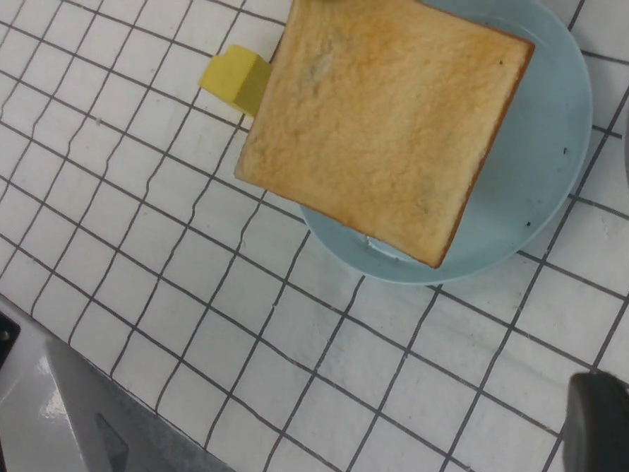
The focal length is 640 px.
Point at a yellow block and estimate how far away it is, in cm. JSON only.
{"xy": [236, 75], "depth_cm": 41.9}
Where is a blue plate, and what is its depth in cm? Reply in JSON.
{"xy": [534, 163], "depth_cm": 36.3}
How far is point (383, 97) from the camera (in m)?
0.34
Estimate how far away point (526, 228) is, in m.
0.36
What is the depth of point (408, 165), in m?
0.33
